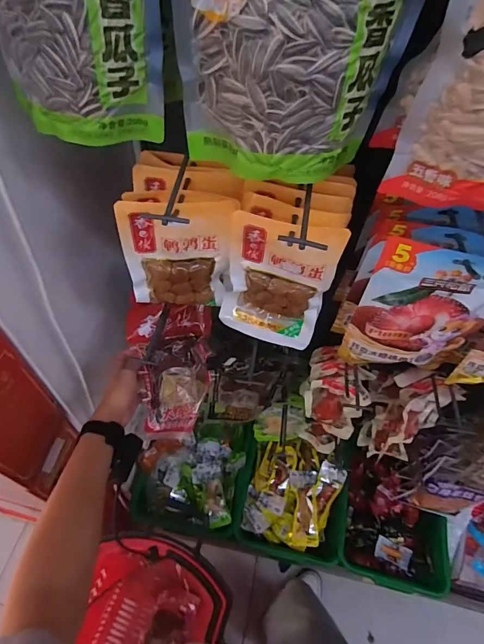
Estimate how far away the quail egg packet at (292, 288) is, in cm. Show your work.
Edge pixels: (292, 223), (271, 343)
Real size: about 14.3 cm
Size in the image = sqrt((292 - 271)^2 + (343 - 223)^2) = 122 px
Focal length: about 390 px
Depth = focal length * real size / size in the image = 390 * 14.3 / 122 = 45.7 cm
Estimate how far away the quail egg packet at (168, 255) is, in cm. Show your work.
Edge pixels: (113, 207), (238, 207)
Real size: about 14.2 cm
Size in the image = 238 - 113 = 125 px
Depth = focal length * real size / size in the image = 390 * 14.2 / 125 = 44.3 cm
